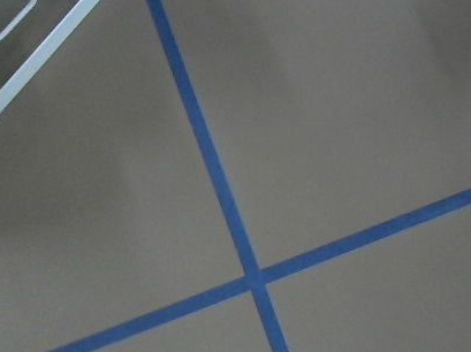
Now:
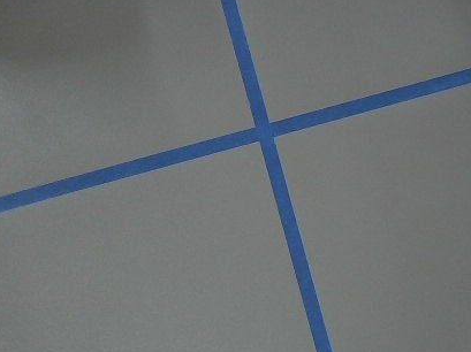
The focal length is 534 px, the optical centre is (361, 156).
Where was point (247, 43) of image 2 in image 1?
[230, 189]
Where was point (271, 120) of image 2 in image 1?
[261, 266]
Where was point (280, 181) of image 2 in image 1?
[275, 332]
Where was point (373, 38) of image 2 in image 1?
[359, 170]
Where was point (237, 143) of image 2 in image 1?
[227, 295]
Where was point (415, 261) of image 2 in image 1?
out of view
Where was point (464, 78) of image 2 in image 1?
[457, 202]
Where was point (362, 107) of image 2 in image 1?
[354, 243]
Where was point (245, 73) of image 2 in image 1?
[231, 219]
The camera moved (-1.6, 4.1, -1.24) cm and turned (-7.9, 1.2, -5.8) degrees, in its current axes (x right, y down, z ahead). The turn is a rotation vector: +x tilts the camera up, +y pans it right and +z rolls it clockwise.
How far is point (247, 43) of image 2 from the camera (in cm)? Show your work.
Same point in image 1: (230, 189)
Lens distortion: small
With the camera's turn undone = (230, 189) rotated by (7.9, -1.2, 5.8) degrees = (219, 101)
Parallax in y = 101 - 43 = 58 px
Pixels from centre = 101 - 156 = -55 px
Depth = (focal length * move down - pixels from centre * move ahead) / parallax = (534 * 4.1 - (-55) * (-1.24)) / 58 = (2189.4 - 68.2) / 58 = 2121.2 / 58 = 36.6 cm
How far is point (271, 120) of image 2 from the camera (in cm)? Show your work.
Same point in image 1: (261, 266)
Lens distortion: small
With the camera's turn undone = (261, 266) rotated by (7.9, -1.2, 5.8) degrees = (244, 180)
Parallax in y = 180 - 120 = 60 px
Pixels from centre = 180 - 156 = 24 px
Depth = (focal length * move down - pixels from centre * move ahead) / parallax = (534 * 4.1 - 24 * (-1.24)) / 60 = (2189.4 - (-29.76)) / 60 = 2219.16 / 60 = 37.0 cm
